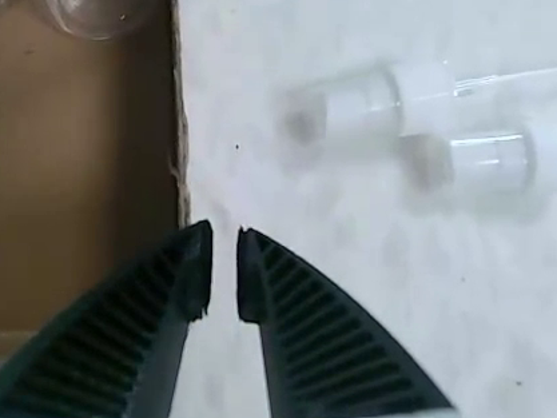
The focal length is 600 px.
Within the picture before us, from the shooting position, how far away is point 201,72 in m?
0.202

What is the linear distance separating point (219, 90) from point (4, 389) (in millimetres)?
134

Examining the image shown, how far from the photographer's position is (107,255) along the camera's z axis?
0.185m

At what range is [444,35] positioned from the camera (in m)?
0.210

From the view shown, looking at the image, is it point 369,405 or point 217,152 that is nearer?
point 369,405

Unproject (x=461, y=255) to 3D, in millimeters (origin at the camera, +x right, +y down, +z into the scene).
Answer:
(57, 14, 191)

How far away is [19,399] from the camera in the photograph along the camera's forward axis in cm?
8.4

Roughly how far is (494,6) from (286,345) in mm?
163

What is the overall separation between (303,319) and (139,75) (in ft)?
0.403

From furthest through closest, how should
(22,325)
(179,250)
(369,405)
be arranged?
(22,325)
(179,250)
(369,405)

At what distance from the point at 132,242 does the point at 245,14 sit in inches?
3.48

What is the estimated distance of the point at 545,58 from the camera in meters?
0.209

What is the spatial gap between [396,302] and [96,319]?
0.107m

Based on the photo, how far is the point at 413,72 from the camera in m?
0.194

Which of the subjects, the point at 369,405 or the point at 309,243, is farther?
the point at 309,243

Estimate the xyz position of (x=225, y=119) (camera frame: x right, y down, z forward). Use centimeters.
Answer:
(-1.8, -3.0, 19.8)

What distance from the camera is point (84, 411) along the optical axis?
8.4cm

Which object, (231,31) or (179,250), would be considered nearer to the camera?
(179,250)

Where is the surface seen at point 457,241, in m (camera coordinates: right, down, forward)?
(0.056, 0.010, 0.192)

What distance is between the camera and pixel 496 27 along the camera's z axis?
21.1 centimetres

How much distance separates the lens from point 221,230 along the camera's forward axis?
189 mm

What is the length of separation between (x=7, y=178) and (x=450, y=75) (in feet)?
0.476

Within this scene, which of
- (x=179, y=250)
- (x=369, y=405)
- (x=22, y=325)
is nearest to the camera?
(x=369, y=405)
